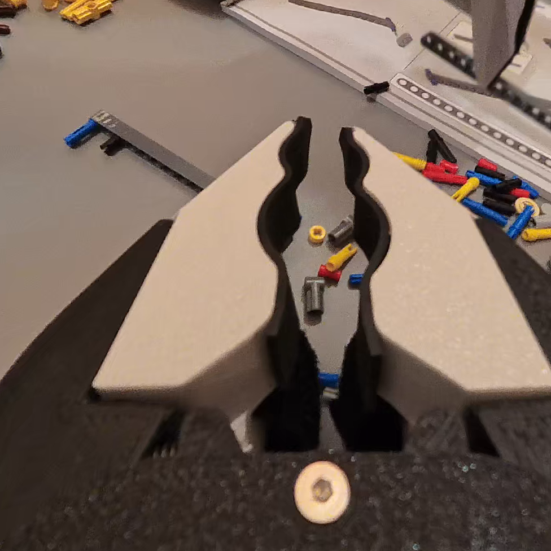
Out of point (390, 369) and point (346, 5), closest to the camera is point (390, 369).
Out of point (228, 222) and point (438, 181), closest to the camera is point (228, 222).
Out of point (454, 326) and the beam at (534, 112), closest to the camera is point (454, 326).
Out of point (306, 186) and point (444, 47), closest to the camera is point (306, 186).
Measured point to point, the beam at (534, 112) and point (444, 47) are 2.9 inches apart.
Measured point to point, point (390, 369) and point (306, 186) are 6.4 inches apart.
